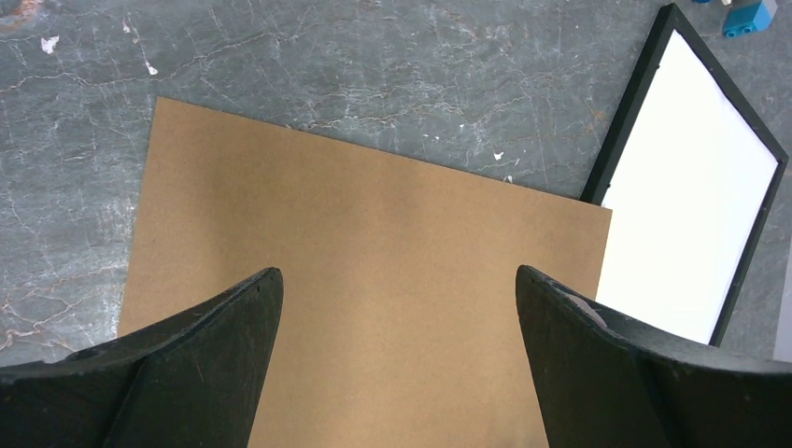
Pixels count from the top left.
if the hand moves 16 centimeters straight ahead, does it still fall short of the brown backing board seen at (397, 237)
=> nope
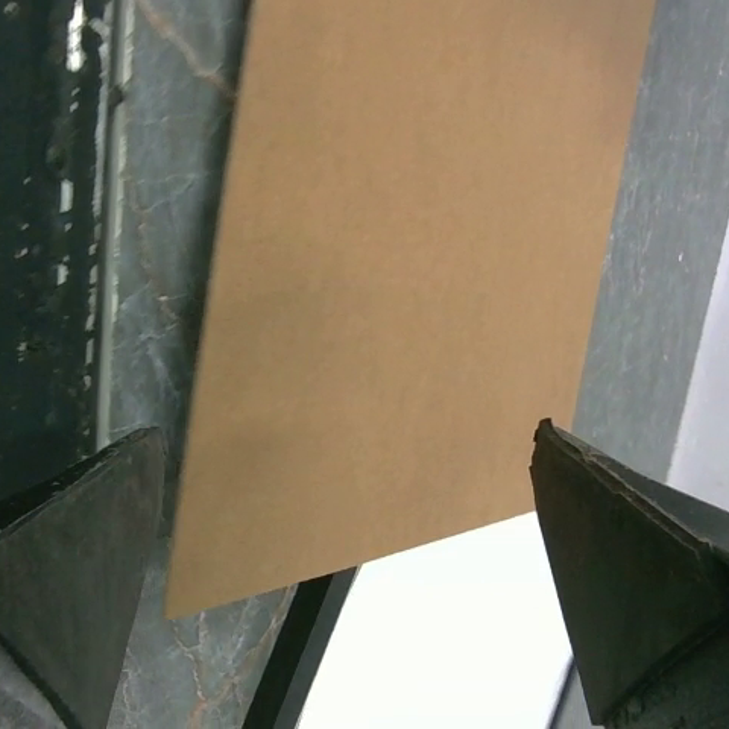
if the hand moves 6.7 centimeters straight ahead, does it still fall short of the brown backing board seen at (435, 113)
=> yep
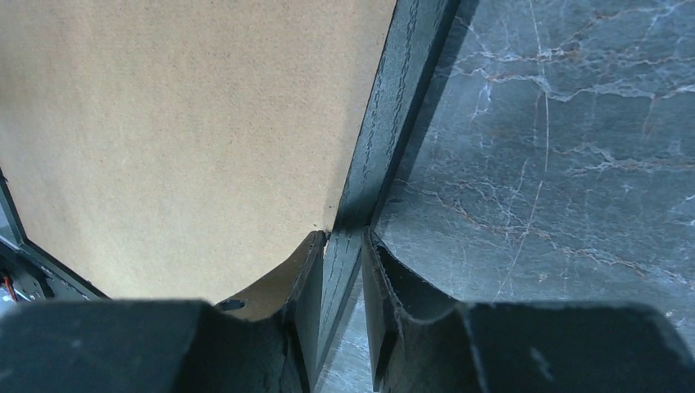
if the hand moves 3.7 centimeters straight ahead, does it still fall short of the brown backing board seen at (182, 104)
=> yep
